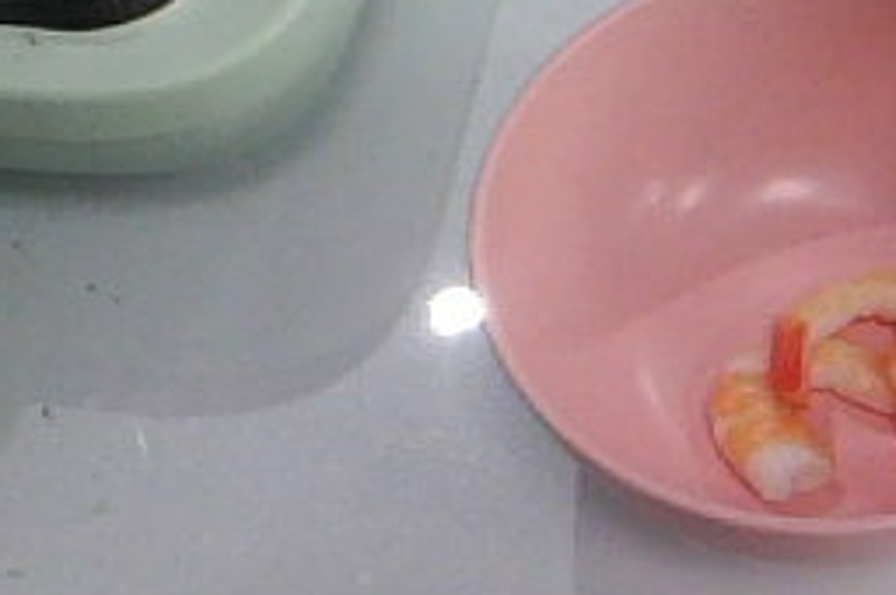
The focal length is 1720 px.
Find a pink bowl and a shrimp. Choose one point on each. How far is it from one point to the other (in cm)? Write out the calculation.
Pink bowl: at (782, 124), depth ≈ 37.4 cm
Shrimp: at (764, 435), depth ≈ 35.1 cm
Gap in the image plane ≈ 6.6 cm
Depth gap = 37.4 − 35.1 = 2.3 cm
Straight-line distance = √(gap in the image plane² + depth gap²) = √(6.6² + 2.3²) = 7.0 cm
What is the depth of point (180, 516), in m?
0.364
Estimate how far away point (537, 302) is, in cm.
33.5
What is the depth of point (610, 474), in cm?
29.7
